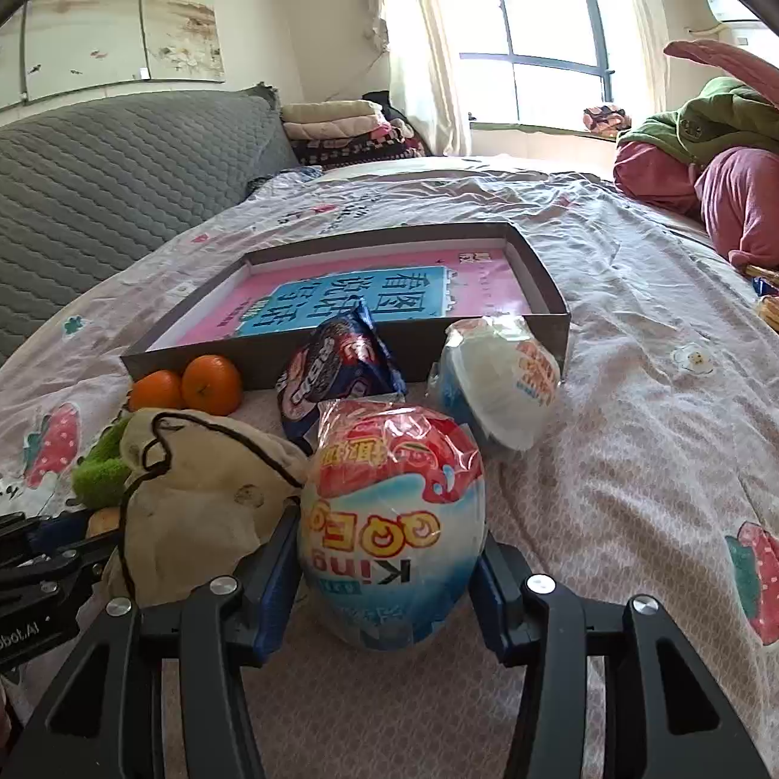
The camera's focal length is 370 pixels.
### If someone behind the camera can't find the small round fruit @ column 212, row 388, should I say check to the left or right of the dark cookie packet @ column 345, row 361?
Left

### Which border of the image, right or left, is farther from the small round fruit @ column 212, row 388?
Right

